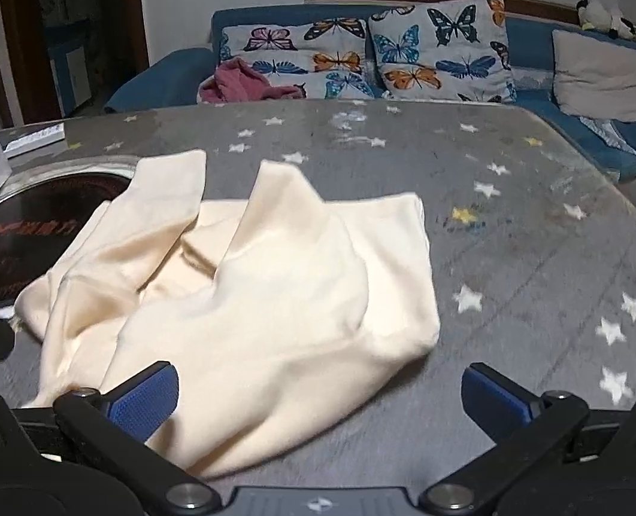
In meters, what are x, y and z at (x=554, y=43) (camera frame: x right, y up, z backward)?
(1.088, 0.987, -1.669)

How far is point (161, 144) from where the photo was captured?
1.651 ft

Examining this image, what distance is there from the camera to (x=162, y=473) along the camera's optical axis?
0.061 meters

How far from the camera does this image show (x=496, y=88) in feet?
5.508

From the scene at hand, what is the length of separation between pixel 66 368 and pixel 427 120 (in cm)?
50.2

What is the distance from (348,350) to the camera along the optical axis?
19.9 cm

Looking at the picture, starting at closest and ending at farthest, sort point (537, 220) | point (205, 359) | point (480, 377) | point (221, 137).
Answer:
point (480, 377) < point (205, 359) < point (537, 220) < point (221, 137)

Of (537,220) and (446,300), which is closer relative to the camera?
(446,300)

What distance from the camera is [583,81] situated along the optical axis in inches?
64.42

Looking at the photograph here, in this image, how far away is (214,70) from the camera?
1.691 meters

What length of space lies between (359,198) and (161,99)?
108.7cm

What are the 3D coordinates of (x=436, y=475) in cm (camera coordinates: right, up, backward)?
(5.3, -9.8, -17.8)

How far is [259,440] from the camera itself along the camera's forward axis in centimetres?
18.2

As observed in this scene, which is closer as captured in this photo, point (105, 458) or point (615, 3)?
point (105, 458)

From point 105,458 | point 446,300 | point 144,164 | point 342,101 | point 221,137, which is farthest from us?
point 342,101

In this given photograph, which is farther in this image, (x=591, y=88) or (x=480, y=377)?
(x=591, y=88)

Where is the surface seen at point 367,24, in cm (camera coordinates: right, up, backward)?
(20.5, 97.4, -166.9)

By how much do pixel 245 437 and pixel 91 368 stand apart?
76mm

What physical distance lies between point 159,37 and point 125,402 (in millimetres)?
2181

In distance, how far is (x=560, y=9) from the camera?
1.842 metres

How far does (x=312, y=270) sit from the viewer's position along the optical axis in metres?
0.249

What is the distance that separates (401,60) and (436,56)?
150 mm

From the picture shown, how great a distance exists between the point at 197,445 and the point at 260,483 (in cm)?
3.8
